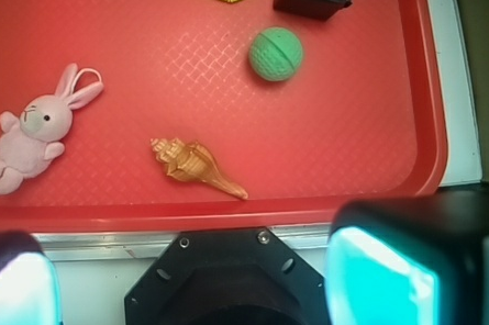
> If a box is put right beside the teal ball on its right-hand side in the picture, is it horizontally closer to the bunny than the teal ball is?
no
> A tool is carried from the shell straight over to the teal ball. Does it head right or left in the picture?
right
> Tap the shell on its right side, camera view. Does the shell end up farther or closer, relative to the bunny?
closer
